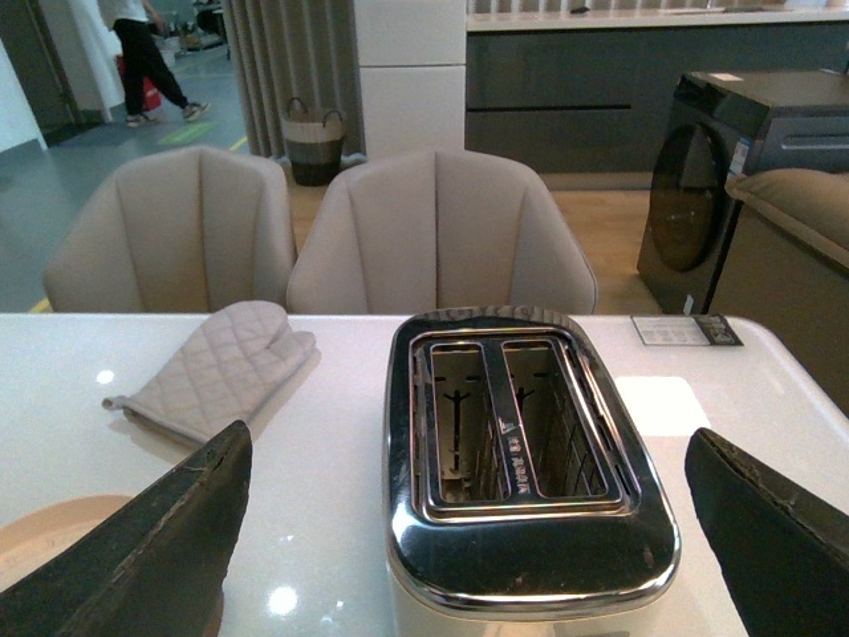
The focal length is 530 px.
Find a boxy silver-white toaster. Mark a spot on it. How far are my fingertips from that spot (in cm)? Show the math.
Where the fingertips would meet: pixel (466, 443), depth: about 10.0 cm
Boxy silver-white toaster: pixel (524, 531), depth: about 26.2 cm
Ahead = object depth - fingertip depth = 26.2 - 10.0 = 16.2 cm
Right of the fingertips: about 4.2 cm
Down from the fingertips: about 8.1 cm
Straight-line distance = sqrt(ahead^2 + right^2 + down^2) = sqrt(16.2^2 + 4.2^2 + 8.1^2) = 18.6 cm
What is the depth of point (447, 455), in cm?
46.0
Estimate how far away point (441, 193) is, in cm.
90.1
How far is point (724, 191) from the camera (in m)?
1.65
